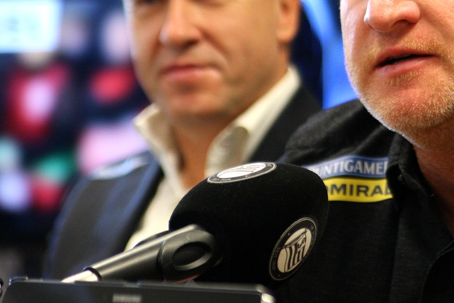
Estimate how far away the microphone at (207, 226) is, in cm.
128.9
